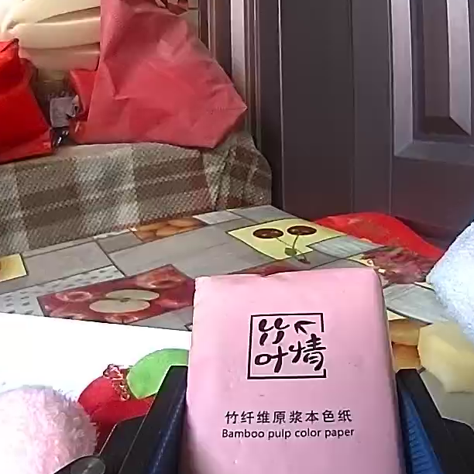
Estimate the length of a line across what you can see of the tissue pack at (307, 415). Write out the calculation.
Real size ≈ 4.5 cm
Edges: (186, 420), (396, 412)
Size in pixels = sqrt((396 - 186)^2 + (420 - 412)^2) = 210 px
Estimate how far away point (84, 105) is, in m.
0.780
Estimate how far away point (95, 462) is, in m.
0.077
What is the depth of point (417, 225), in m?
0.870
